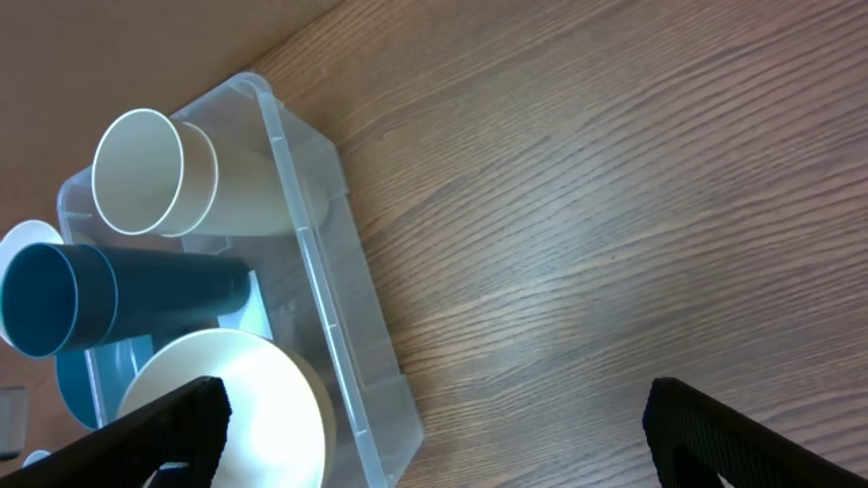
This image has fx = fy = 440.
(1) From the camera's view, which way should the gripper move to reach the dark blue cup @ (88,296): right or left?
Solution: Left.
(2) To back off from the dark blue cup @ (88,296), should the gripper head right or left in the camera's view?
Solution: Right.
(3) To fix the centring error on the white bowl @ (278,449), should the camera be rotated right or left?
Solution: Left.
